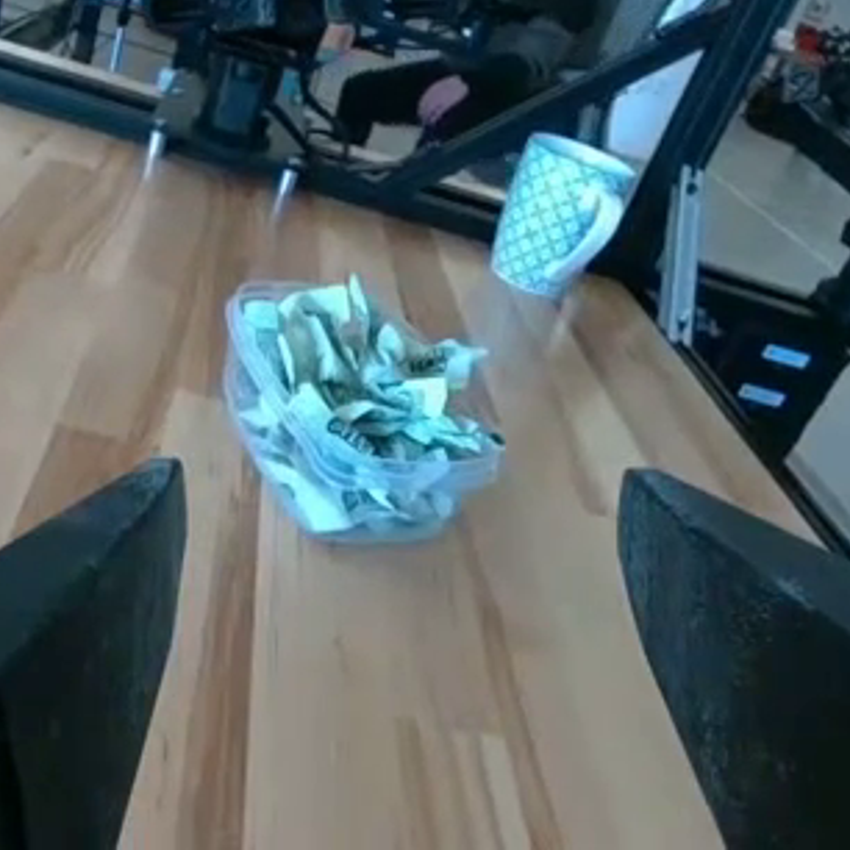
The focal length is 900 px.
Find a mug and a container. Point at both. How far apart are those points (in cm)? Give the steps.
Mug: pixel (570, 187), depth ≈ 63.6 cm
Container: pixel (312, 462), depth ≈ 35.3 cm
Difference across the image ≈ 23.9 cm
Depth difference = 63.6 − 35.3 = 28.3 cm
Distance = √(difference across the image² + depth difference²) = √(23.9² + 28.3²) = 37.0 cm
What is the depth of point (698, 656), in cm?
9.0
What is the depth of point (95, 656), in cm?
7.7
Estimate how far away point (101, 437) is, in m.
0.373
